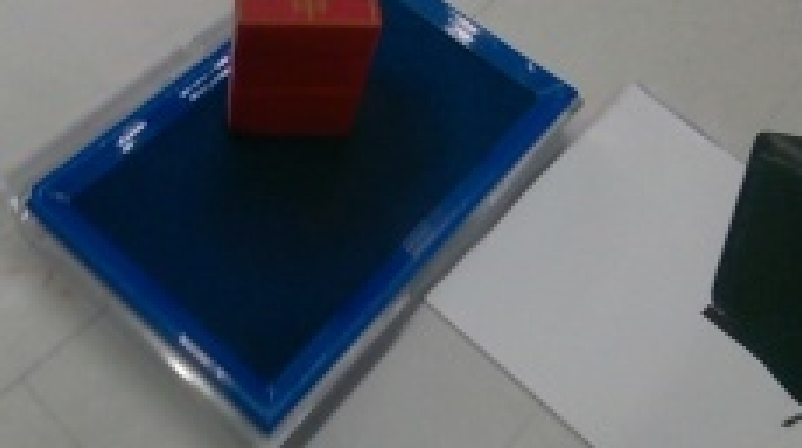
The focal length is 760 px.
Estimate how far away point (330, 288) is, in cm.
18.1
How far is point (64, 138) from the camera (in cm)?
20.4
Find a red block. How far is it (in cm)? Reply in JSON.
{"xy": [302, 29], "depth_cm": 16.8}
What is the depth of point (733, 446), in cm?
18.6
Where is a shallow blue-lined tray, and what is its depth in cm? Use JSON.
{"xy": [257, 239], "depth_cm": 18.5}
